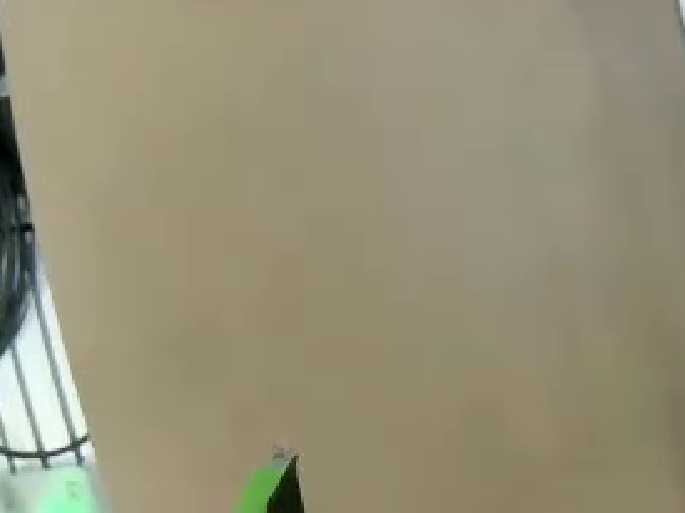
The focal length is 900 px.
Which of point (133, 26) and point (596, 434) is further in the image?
point (133, 26)

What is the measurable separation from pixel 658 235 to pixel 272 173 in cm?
14.2

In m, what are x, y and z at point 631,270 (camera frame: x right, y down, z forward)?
(0.097, 0.005, 0.294)

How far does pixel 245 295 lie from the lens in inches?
13.51

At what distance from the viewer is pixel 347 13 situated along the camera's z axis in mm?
319

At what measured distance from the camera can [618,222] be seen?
29.4cm

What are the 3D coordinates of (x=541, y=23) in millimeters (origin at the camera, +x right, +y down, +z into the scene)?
(67, -80, 296)

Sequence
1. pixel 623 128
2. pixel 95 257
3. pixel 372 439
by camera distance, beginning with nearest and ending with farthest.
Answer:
pixel 623 128 < pixel 372 439 < pixel 95 257

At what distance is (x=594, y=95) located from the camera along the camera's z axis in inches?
11.54

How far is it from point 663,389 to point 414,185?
113mm

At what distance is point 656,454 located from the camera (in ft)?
0.975

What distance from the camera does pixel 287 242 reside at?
1.100ft

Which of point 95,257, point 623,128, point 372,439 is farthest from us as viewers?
point 95,257

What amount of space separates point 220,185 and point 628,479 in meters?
0.186

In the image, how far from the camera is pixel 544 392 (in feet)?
1.012

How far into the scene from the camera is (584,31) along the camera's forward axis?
29.2 cm

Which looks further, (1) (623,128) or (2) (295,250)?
(2) (295,250)

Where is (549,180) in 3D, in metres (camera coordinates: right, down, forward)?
(0.070, -0.026, 0.301)

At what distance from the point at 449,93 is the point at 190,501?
194 millimetres

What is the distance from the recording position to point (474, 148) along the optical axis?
1.012ft

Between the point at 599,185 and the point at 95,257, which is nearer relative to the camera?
the point at 599,185

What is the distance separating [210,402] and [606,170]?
176 millimetres

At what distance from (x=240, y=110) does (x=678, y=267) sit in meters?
0.170
